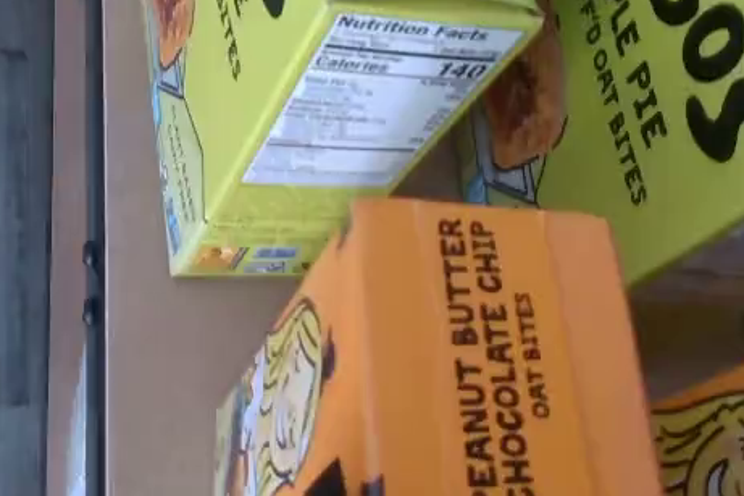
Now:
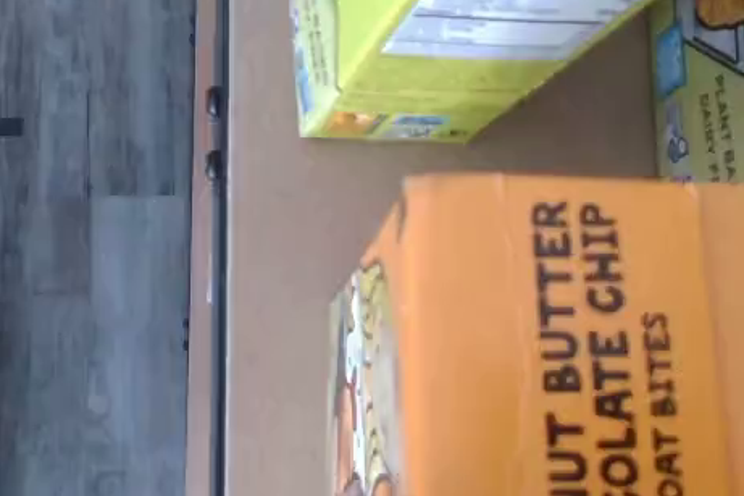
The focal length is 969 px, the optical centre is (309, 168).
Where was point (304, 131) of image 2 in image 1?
[174, 270]
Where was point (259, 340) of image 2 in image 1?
[139, 462]
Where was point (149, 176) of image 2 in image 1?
[1, 387]
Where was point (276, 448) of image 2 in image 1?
out of view
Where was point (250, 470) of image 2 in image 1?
out of view
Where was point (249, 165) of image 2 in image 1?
[126, 304]
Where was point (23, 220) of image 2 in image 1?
out of view
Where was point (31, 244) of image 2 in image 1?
out of view
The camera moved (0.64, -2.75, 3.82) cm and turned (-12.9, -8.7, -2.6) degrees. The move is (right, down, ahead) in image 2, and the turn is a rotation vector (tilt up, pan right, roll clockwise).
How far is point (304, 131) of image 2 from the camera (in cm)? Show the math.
In image 1: (174, 270)
Lens distortion: small
Without the rotation = (174, 270) rotated by (12.9, 8.7, 2.6) degrees = (323, 48)
Parallax in y = 48 − 131 = -83 px
Pixels from centre = 48 − 168 = -120 px
Depth = (focal length × move down − pixels from centre × move ahead) ÷ parallax = (969 × (-2.75) − (-120) × 3.82) ÷ (-83) = (-2664.75 − (-458.4)) ÷ (-83) = -2206.35 ÷ (-83) = 26.6 cm
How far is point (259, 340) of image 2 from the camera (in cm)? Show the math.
In image 1: (139, 462)
Lens distortion: small
Without the rotation = (139, 462) rotated by (12.9, 8.7, 2.6) degrees = (285, 228)
Parallax in y = 228 − 340 = -112 px
Pixels from centre = 228 − 168 = 60 px
Depth = (focal length × move down − pixels from centre × move ahead) ÷ parallax = (969 × (-2.75) − 60 × 3.82) ÷ (-112) = (-2664.75 − 229.2) ÷ (-112) = -2893.95 ÷ (-112) = 25.8 cm
